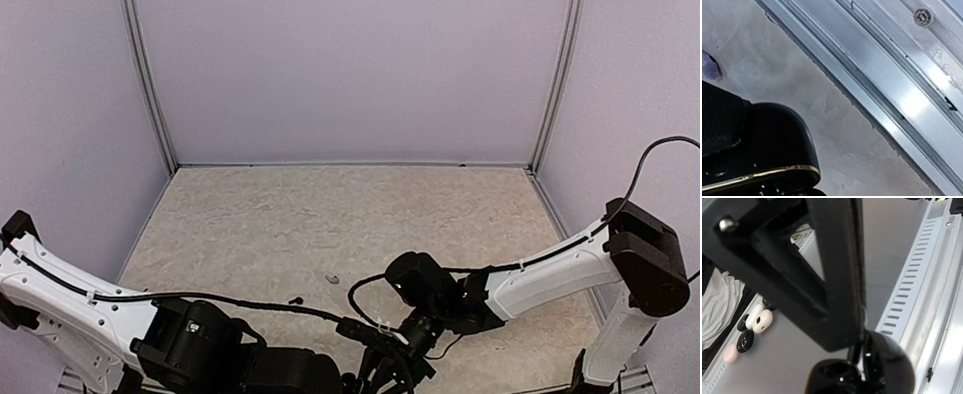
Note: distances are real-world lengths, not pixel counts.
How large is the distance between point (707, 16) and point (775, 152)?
0.206 metres

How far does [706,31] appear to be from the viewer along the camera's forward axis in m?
0.271

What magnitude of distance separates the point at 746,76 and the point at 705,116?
17.2 cm

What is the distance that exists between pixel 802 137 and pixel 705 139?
30 millimetres

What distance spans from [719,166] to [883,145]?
0.154 m

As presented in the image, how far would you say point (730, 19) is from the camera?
0.833 ft

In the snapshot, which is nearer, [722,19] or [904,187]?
[904,187]

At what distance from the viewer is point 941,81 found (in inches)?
7.80

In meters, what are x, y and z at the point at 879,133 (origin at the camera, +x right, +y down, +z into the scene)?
(0.033, 0.024, 0.230)

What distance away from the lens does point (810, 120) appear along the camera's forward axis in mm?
254

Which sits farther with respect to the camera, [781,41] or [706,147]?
[781,41]

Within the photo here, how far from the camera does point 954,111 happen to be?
0.201m

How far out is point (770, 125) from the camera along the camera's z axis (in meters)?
0.104

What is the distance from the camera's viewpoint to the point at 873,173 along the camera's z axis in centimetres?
24.5

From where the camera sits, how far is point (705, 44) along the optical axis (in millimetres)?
277

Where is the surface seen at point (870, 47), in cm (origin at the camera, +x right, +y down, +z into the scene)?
(2.5, -3.2, 21.1)

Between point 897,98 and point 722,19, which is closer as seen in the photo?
point 897,98

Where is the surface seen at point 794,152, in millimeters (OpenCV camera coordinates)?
(-11, 16, 100)

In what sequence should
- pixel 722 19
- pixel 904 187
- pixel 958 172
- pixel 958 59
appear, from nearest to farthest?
pixel 958 59 → pixel 958 172 → pixel 904 187 → pixel 722 19

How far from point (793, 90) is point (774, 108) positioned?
5.60 inches

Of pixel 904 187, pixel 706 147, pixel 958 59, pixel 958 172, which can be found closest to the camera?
pixel 706 147

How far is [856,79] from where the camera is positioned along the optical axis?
0.224 meters
